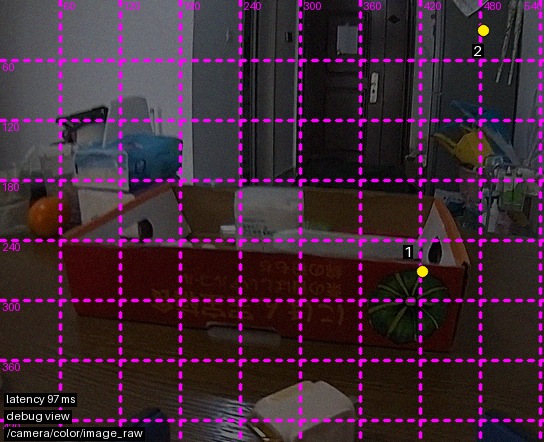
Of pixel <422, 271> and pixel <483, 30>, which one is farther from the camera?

My answer is pixel <483, 30>.

